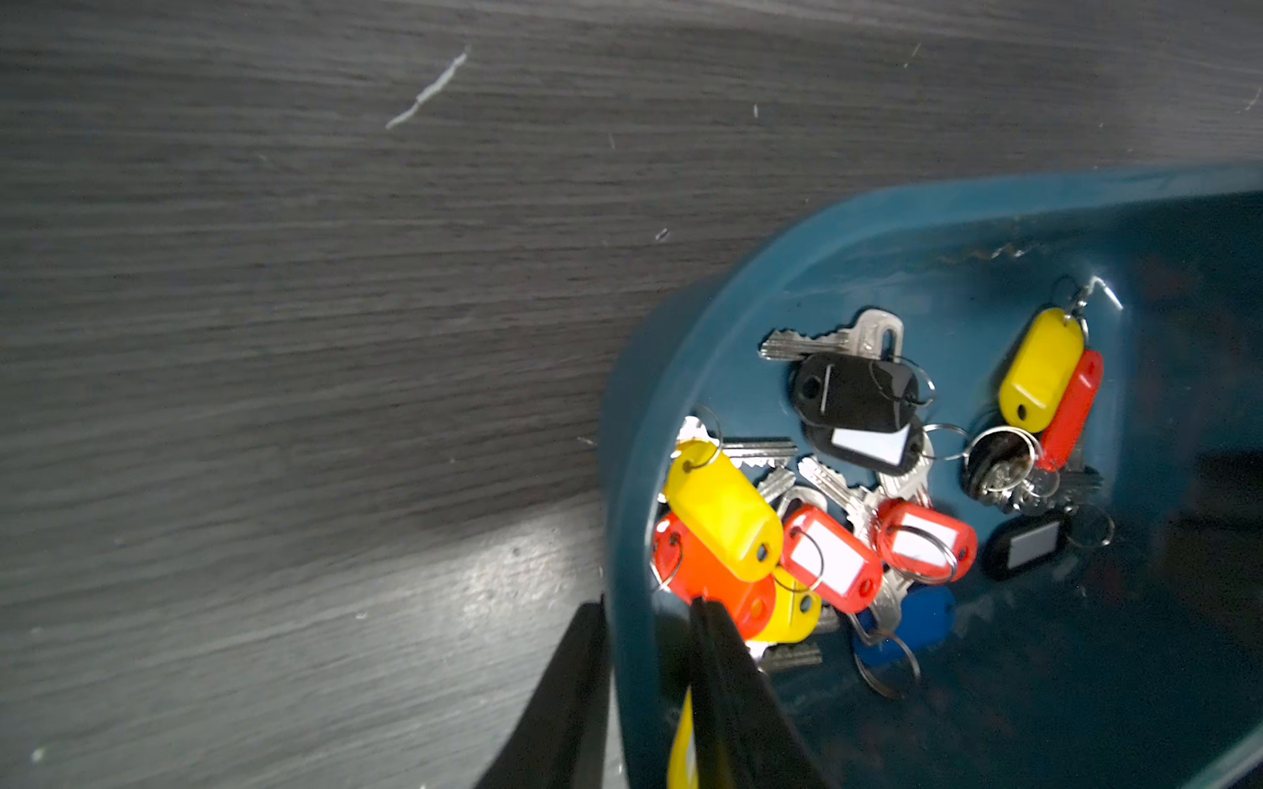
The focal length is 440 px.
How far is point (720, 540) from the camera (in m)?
0.112
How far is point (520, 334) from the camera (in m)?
0.110
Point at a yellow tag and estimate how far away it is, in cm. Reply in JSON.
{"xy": [1033, 387], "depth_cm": 15.6}
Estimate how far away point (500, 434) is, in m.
0.113
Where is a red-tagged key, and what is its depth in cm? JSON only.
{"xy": [822, 554], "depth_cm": 13.3}
